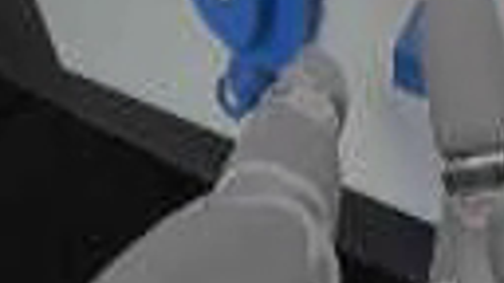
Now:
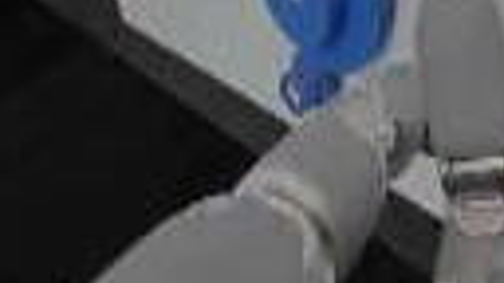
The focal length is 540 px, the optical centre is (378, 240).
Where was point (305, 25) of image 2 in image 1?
[235, 22]
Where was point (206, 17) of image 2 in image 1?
[140, 43]
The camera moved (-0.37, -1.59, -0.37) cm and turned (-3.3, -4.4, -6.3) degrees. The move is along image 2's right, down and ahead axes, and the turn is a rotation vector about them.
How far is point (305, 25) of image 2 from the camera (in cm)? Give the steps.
Same point in image 1: (235, 22)
Lens distortion: too large to triangulate
Depth ≈ 18.3 cm
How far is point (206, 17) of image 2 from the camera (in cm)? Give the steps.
Same point in image 1: (140, 43)
Lens distortion: too large to triangulate
Depth ≈ 26.6 cm
